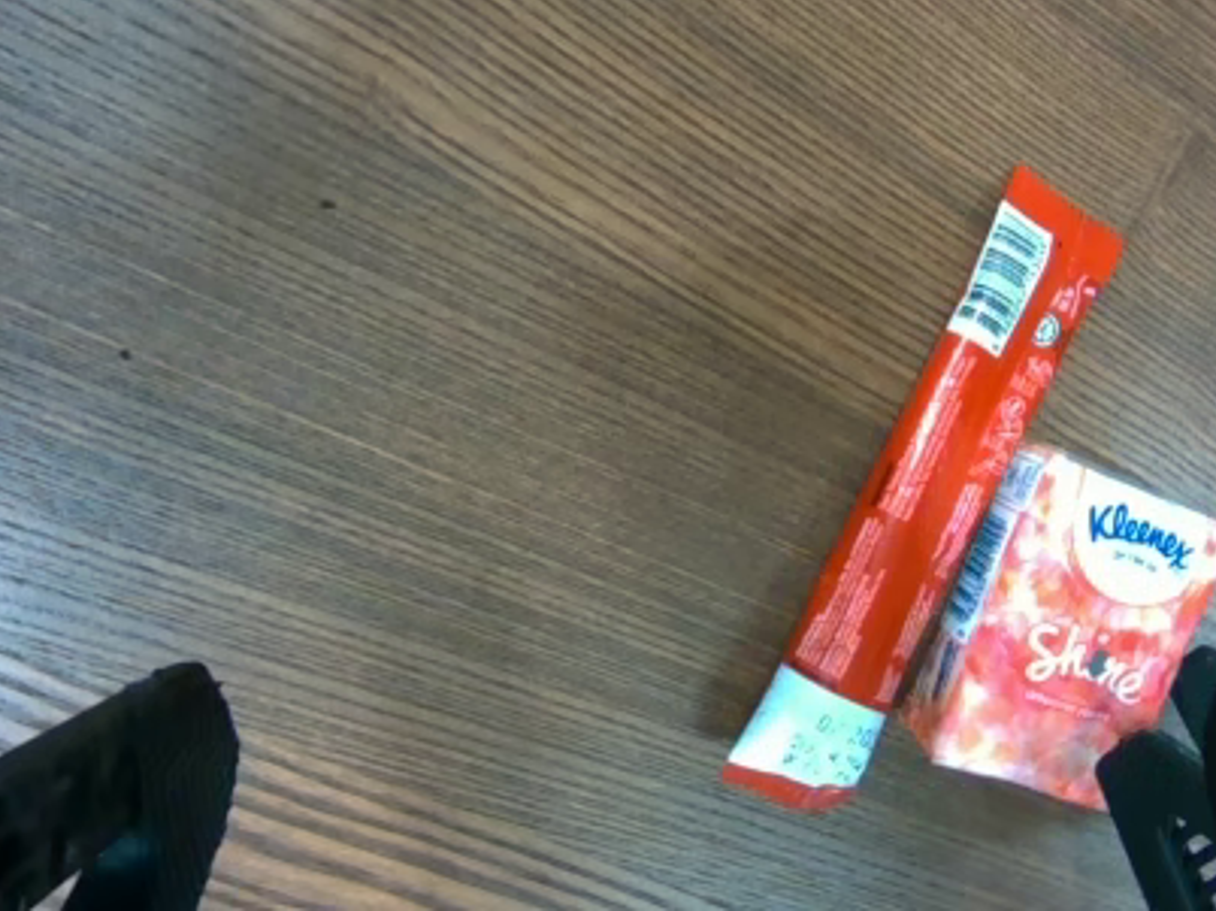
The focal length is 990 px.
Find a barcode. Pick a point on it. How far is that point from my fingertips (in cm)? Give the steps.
Where the fingertips would meet: pixel (717, 715), depth ≈ 9.5 cm
Barcode: pixel (1014, 249), depth ≈ 22.5 cm
Ahead = object depth - fingertip depth = 22.5 - 9.5 = 13.0 cm
Right of the fingertips ≈ 6.7 cm
Down from the fingertips ≈ -6.1 cm
Straight-line distance = √(ahead² + right² + down²) = √(13.0² + 6.7² + (-6.1)²) = 15.8 cm
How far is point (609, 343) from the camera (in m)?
0.21
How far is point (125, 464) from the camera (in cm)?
18.5
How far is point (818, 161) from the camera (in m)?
0.21
